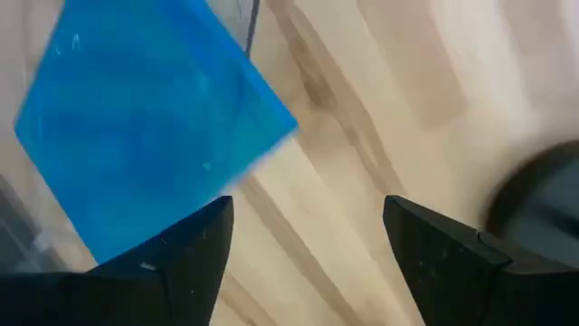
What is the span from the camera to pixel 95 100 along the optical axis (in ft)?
0.672

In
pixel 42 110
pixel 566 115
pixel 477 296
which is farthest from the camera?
pixel 566 115

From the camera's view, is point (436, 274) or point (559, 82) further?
point (559, 82)

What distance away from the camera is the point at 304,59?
21.8 centimetres

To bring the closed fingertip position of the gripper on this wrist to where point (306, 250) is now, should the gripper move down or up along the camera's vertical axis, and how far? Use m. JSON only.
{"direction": "down", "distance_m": 0.060}

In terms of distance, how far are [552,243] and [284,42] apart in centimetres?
29.8

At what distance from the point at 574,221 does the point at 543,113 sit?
102 mm

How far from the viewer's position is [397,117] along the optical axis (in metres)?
0.238

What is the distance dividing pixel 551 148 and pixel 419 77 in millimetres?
143

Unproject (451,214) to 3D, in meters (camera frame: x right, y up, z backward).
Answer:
(0.151, -0.047, -0.270)

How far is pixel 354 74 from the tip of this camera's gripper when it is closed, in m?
0.150

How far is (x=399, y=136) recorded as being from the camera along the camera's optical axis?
0.797 ft

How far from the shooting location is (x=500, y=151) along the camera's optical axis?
254mm

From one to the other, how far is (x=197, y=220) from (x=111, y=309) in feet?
0.134

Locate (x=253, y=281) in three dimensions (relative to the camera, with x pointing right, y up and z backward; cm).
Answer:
(-3.3, -10.9, -27.2)

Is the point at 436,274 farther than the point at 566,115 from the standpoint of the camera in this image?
No

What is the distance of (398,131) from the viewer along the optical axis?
9.51 inches

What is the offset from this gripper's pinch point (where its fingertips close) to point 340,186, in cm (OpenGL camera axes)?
(3.4, -0.1, -14.3)

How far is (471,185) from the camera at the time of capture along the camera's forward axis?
10.32 inches

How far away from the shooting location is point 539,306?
0.163ft

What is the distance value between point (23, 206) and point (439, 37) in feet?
1.156

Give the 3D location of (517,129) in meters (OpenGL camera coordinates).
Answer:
(0.197, 0.029, -0.249)

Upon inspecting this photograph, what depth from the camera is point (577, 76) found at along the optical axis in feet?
0.781

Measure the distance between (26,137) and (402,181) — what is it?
0.297 metres

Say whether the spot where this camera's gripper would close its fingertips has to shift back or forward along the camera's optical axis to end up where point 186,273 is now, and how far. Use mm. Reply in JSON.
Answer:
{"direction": "back", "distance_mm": 42}

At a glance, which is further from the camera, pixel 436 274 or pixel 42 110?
pixel 42 110

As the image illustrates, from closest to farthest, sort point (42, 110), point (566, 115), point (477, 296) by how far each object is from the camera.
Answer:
point (477, 296), point (42, 110), point (566, 115)
